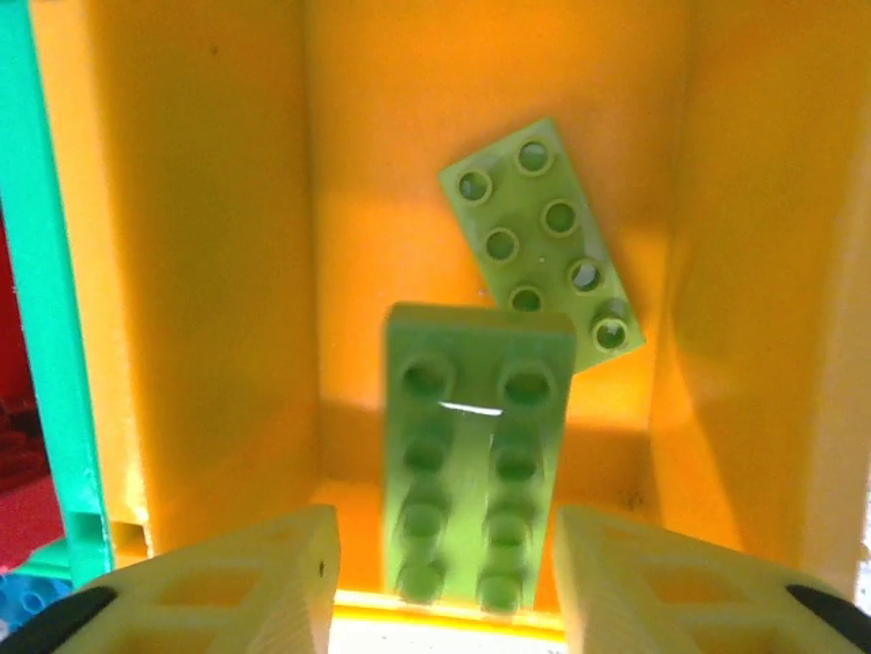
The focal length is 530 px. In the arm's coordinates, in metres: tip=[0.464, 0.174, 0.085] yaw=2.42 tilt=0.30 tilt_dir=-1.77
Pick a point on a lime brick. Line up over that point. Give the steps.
Lime brick: pixel (477, 451)
Going straight down, the gripper lands at: (452, 502)
Offset right in the image ≈ 0.005 m
Offset up in the image ≈ 0.011 m
Image right, in the arm's axes = (cos(yaw), sin(yaw)) = (cos(2.42), sin(2.42)) = (-0.751, 0.661)
Image up, in the arm's axes = (-sin(yaw), cos(yaw)) = (-0.661, -0.751)
Move = offset right × image right + offset up × image up = 0.005 × (-0.751, 0.661) + 0.011 × (-0.661, -0.751) = (-0.011, -0.005) m
New position = tip + move = (0.464, 0.174) + (-0.011, -0.005) = (0.453, 0.169) m
Length of the move = √((-0.011)² + (-0.005)²) = 0.012 m
Lined up already (within 0.02 m)? 0.012 < 0.02, so yes
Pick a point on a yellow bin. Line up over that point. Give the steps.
Yellow bin: pixel (206, 273)
Going straight down, the gripper lands at: (452, 502)
Offset right in the image ≈ -0.047 m
Offset up in the image ≈ 0.044 m
Image right, in the arm's axes = (cos(yaw), sin(yaw)) = (cos(2.42), sin(2.42)) = (-0.751, 0.661)
Image up, in the arm's axes = (-sin(yaw), cos(yaw)) = (-0.661, -0.751)
Move = offset right × image right + offset up × image up = -0.047 × (-0.751, 0.661) + 0.044 × (-0.661, -0.751) = (0.006, -0.064) m
New position = tip + move = (0.464, 0.174) + (0.006, -0.064) = (0.470, 0.110) m
Length of the move = √(0.006² + (-0.064)²) = 0.064 m
Lined up already (within 0.02 m)? 0.064 ≥ 0.02, so no
